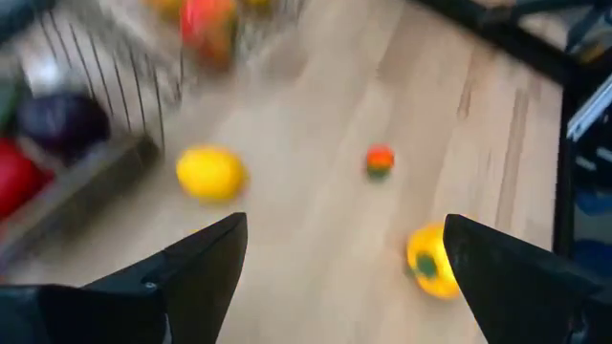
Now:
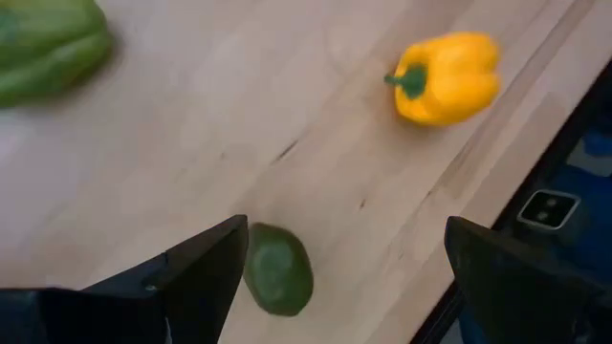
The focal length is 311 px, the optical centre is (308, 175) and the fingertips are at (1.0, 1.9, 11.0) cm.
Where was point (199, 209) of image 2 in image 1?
out of view
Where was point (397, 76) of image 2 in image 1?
[412, 267]
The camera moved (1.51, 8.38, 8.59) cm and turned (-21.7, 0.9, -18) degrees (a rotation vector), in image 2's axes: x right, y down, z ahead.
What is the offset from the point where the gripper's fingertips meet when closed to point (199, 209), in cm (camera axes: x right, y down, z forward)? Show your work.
Same point in image 1: out of view, so can't triangulate
Estimated depth ≈ 25.2 cm
Right of the camera = (x − centre x) × depth ÷ focal length = (199 − 308) × 25.2 ÷ 311 = -8.8 cm
Down from the camera = (y − centre y) × depth ÷ focal length = (209 − 175) × 25.2 ÷ 311 = 2.8 cm
From the fingertips = (right, down, depth) − fingertips = (-8.8, 2.8, 25.2) − (1.0, 1.9, 11.0) = (-9.8, 0.9, 14.2) cm
If I closed now, would that point be between the fingertips? no
